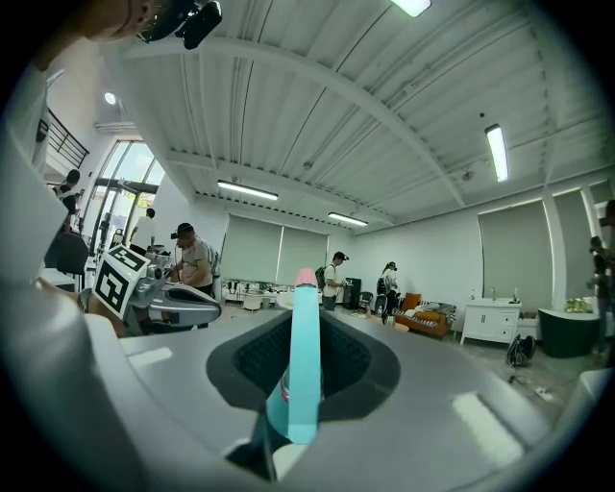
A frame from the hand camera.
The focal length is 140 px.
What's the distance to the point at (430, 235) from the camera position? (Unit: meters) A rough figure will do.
2.99 meters.
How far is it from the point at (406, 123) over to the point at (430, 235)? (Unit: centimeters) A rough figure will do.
288 centimeters.
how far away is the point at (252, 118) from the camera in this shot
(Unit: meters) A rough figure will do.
1.42 meters.
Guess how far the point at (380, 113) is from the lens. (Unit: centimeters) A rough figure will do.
105 centimeters.
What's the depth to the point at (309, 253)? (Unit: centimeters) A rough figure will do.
501 centimeters.
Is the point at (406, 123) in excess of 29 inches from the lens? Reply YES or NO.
YES.
